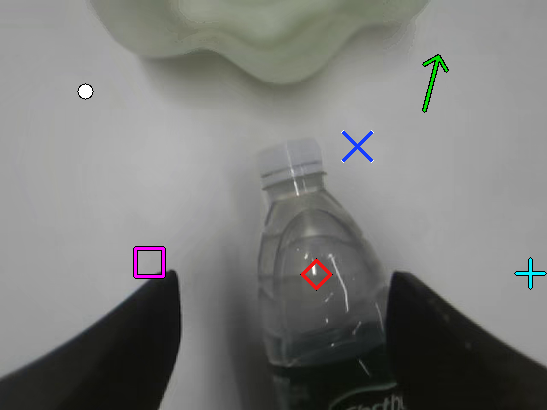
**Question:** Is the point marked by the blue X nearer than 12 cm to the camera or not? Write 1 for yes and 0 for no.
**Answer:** 0

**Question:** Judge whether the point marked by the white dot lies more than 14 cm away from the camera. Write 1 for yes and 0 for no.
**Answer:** 1

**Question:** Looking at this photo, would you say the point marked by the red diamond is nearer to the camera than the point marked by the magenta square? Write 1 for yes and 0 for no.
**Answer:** 1

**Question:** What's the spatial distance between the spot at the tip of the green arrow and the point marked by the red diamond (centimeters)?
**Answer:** Approximately 15.4 cm.

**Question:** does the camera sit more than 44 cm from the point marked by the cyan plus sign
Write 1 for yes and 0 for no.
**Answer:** 0

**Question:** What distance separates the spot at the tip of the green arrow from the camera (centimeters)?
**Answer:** Approximately 24.7 cm.

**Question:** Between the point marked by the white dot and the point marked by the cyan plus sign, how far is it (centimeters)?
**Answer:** Approximately 26.2 cm.

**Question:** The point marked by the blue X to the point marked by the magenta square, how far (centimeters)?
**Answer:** Approximately 12.9 cm.

